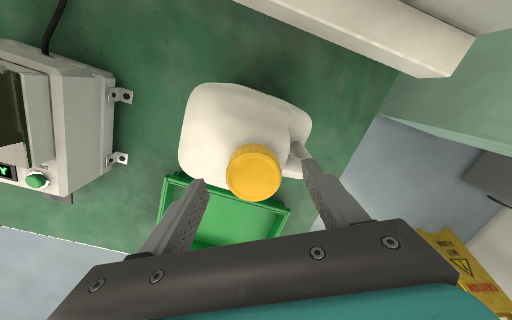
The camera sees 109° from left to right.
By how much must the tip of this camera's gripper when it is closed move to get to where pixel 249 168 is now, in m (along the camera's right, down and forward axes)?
(-0.003, -0.009, -0.005)

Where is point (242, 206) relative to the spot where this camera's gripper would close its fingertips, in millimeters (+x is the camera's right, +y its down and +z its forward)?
(-33, 106, 331)

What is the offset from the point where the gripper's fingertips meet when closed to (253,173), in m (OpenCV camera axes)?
(0.000, -0.005, -0.003)

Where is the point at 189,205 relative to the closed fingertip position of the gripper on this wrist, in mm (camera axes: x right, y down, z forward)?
(-41, 14, -33)

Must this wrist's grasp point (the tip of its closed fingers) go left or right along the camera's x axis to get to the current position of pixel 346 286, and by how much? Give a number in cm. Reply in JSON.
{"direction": "right", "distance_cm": 2.4}

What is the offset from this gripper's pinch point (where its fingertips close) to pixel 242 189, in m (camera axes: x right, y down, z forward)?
(-0.009, 0.009, 0.002)

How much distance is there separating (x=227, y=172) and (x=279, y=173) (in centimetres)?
4.2

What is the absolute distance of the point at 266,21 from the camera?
0.334 meters

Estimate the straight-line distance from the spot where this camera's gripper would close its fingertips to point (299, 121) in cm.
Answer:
15.6

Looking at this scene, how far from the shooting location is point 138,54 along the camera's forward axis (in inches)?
13.89

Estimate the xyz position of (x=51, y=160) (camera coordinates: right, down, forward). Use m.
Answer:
(-0.329, 0.001, 0.295)

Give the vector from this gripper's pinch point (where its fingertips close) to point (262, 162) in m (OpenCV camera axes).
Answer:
(0.007, -0.014, -0.007)

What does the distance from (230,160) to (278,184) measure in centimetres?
4.4

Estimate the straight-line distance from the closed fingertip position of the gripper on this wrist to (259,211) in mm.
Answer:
359

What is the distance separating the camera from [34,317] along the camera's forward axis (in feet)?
6.499

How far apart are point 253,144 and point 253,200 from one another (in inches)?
1.90

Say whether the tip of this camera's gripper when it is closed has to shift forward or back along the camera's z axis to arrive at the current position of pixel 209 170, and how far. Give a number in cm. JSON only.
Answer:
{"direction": "forward", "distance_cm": 4.3}

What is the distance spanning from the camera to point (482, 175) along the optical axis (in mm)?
1227

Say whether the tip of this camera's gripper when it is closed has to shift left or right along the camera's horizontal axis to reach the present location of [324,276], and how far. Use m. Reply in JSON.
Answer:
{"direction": "right", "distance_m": 0.020}

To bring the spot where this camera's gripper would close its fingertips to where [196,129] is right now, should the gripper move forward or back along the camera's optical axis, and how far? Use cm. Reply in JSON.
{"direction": "forward", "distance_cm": 3.5}
